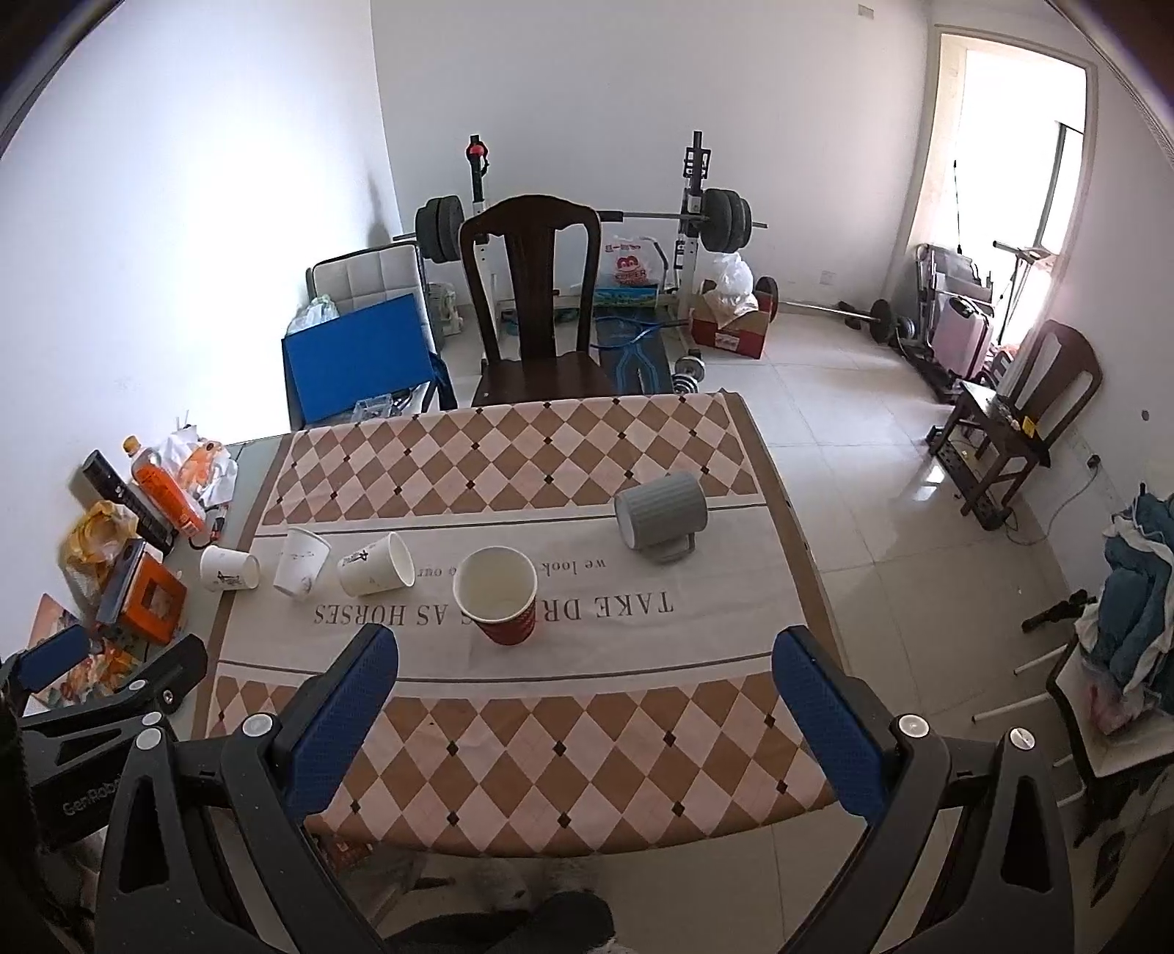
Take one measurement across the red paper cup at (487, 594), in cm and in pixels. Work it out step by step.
True span ≈ 8.9 cm
Edges: (454, 593), (536, 597)
Apparent span = √((536 - 454)² + (597 - 593)²) = 82 px
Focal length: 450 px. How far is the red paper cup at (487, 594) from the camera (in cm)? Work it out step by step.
Distance from the camera = focal length × true span / apparent span = 450 × 8.9 / 82 = 48.8 cm
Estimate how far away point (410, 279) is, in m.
1.28
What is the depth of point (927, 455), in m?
1.74
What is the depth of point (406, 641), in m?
0.53
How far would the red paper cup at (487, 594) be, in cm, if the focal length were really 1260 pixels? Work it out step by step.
Distance from the camera = focal length × true span / apparent span = 1260 × 8.9 / 82 = 136.8 cm
